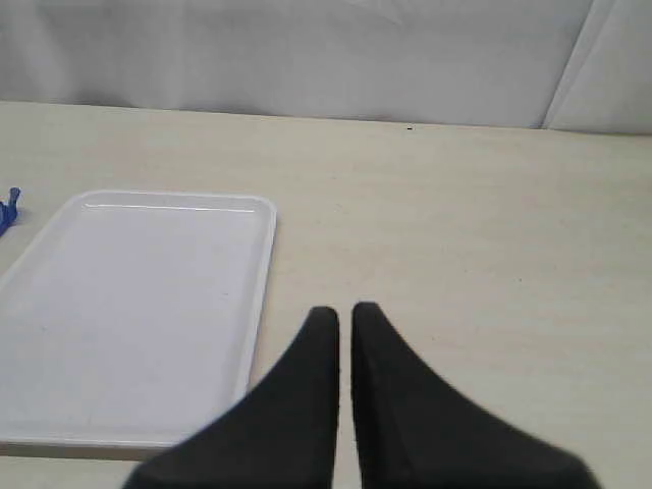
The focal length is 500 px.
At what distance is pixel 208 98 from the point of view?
2.080ft

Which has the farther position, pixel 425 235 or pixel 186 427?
pixel 425 235

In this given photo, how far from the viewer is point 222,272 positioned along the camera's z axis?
41.0 centimetres

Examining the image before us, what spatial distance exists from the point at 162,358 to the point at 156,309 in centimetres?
4.6

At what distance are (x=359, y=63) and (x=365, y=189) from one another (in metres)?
0.172

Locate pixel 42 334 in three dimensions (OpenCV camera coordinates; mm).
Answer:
(-197, 77, 353)

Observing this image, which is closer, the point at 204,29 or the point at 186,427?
the point at 186,427

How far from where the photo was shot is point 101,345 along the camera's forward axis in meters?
0.347

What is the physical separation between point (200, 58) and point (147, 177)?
17.3 cm

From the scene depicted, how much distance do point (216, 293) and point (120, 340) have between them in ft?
0.245

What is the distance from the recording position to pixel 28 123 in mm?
606

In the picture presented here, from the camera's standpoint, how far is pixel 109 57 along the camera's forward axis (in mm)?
606

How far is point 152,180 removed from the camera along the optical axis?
514 millimetres

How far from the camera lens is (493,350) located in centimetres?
35.4

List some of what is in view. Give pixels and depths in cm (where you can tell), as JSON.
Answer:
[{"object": "blue lid", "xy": [9, 210]}, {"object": "tray", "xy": [132, 306], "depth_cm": 37.7}]

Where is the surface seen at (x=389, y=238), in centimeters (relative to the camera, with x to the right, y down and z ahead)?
(5.8, 1.3, 45.1)

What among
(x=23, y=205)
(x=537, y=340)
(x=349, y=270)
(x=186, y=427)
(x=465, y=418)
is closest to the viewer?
(x=465, y=418)

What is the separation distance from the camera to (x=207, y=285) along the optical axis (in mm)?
397
